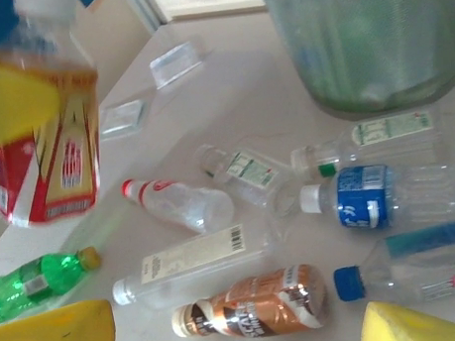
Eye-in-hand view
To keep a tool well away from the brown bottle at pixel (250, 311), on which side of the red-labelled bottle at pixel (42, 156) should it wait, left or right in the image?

left

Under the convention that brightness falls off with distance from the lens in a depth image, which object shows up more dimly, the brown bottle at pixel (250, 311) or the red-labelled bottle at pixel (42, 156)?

the brown bottle

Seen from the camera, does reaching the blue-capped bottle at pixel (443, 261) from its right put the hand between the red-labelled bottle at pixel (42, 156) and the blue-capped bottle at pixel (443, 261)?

no

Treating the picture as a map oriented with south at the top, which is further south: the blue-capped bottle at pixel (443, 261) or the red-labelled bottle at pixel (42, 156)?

the red-labelled bottle

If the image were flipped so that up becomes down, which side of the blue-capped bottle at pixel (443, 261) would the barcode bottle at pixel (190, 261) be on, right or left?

left

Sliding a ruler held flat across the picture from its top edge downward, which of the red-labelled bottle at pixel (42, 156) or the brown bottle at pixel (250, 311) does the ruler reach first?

the red-labelled bottle

